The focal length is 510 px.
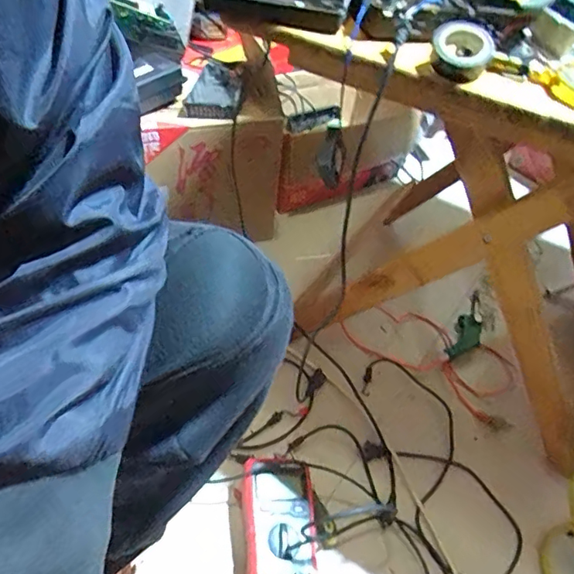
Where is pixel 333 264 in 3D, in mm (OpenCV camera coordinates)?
(98, -49, 1083)

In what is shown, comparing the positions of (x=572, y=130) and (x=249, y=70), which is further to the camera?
(x=249, y=70)

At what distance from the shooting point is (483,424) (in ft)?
2.72

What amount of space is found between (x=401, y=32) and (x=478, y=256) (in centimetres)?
29.4

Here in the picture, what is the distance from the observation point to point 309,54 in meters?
0.48

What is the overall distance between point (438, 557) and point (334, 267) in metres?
0.58

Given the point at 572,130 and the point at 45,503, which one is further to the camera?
the point at 572,130

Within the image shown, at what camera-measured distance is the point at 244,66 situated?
0.98 metres

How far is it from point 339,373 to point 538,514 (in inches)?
13.39

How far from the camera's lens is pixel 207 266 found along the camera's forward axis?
324 millimetres

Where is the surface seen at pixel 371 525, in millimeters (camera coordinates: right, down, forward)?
(117, 331, 705)

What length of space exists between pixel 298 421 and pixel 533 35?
1.923ft

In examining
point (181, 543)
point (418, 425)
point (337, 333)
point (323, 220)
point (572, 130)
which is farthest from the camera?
point (323, 220)

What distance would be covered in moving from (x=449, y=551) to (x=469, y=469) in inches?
5.02

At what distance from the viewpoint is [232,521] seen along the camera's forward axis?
0.69 m

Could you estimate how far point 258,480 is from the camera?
2.229ft

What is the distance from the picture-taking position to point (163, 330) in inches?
11.91

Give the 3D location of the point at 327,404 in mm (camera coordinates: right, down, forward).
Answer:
(67, 195, 842)

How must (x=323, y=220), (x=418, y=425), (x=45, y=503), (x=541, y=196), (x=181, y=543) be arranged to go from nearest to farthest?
1. (x=45, y=503)
2. (x=541, y=196)
3. (x=181, y=543)
4. (x=418, y=425)
5. (x=323, y=220)

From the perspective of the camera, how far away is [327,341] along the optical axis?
919 millimetres

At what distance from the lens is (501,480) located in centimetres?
75.9

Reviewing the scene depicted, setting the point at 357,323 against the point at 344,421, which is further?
the point at 357,323

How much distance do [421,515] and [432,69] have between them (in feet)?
1.89
